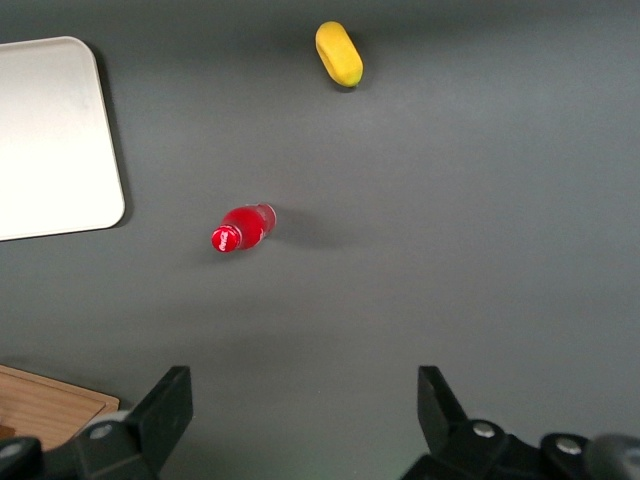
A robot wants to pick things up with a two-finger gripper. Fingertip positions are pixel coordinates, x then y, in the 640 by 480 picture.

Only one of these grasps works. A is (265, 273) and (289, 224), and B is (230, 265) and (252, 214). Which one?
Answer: B

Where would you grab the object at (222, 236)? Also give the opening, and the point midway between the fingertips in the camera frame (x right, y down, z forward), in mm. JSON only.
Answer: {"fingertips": [[200, 239], [260, 244]], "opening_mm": 68, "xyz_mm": [-106, 2, 435]}

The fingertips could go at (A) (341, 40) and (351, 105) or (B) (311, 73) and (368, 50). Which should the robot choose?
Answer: B

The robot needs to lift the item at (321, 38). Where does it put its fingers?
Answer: [[317, 69], [358, 45]]

